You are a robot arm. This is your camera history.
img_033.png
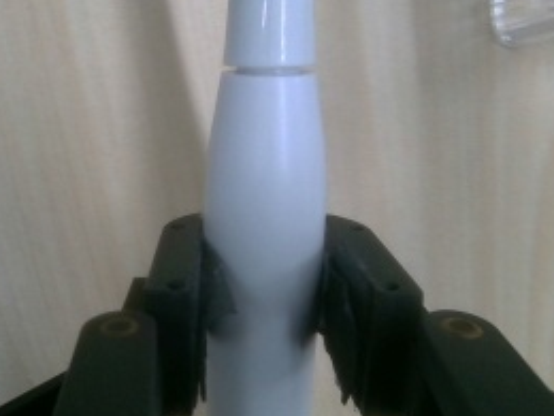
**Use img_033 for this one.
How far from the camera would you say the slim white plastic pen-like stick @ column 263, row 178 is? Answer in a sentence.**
I'd say 3.2 inches.

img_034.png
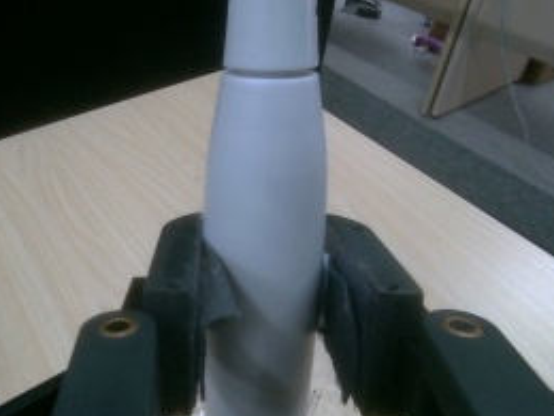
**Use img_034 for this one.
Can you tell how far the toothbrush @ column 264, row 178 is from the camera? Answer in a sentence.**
It's about 3.3 inches away.

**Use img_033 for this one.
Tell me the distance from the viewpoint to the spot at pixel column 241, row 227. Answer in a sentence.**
The spot at pixel column 241, row 227 sits about 3.3 inches away.

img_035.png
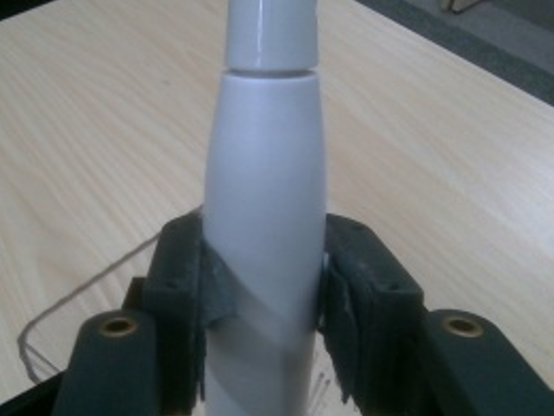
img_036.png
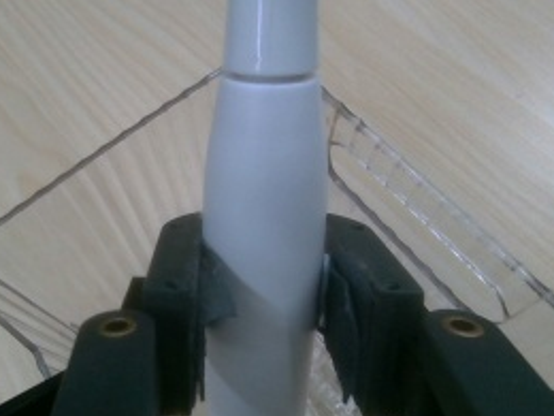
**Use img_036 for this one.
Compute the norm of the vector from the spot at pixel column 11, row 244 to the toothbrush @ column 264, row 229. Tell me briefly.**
Approximately 7.2 inches.

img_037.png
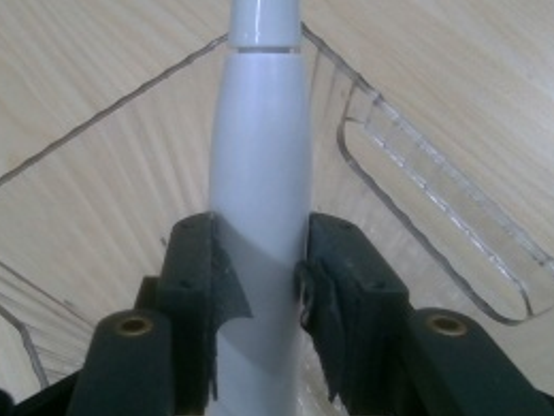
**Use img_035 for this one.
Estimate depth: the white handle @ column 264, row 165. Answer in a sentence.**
The white handle @ column 264, row 165 sits about 3.2 inches away.

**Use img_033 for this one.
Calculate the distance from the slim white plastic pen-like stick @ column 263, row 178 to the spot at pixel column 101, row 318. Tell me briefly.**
Roughly 1.4 inches in a straight line.

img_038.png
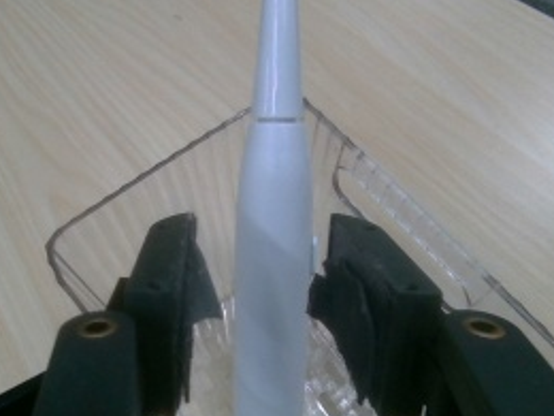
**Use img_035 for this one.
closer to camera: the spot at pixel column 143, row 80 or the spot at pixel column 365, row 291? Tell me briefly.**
the spot at pixel column 365, row 291

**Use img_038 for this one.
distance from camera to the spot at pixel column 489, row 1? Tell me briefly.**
14.6 inches.

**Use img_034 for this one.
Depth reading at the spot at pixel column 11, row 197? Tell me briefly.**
About 17.4 inches.

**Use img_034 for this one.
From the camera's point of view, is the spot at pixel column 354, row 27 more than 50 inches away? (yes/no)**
yes

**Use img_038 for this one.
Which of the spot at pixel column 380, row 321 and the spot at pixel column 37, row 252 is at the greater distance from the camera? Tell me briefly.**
Looks like the spot at pixel column 37, row 252.

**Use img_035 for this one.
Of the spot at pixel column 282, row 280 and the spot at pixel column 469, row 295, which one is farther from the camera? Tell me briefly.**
The spot at pixel column 469, row 295.

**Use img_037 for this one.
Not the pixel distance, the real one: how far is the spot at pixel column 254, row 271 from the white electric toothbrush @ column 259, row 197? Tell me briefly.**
approx 0.6 inches

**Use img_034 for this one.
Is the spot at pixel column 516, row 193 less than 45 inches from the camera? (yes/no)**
no

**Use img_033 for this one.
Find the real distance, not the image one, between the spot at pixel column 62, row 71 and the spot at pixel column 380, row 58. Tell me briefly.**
Around 3.6 inches.

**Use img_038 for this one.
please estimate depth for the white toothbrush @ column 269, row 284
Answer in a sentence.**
It's 3.6 inches away.

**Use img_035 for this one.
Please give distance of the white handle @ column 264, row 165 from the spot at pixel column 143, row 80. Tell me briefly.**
Roughly 12.9 inches.

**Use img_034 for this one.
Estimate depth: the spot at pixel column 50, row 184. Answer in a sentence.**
That's 18.2 inches.

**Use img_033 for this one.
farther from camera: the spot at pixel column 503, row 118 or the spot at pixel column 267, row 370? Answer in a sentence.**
That would be the spot at pixel column 503, row 118.

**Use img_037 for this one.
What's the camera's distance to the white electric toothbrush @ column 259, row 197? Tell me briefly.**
Approximately 3.3 inches.

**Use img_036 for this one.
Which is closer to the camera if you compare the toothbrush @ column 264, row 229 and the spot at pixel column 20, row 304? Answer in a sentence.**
It looks like the toothbrush @ column 264, row 229 is nearer.

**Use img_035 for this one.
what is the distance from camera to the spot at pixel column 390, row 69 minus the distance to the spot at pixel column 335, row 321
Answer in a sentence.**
The spot at pixel column 390, row 69 is 11.9 inches farther back.

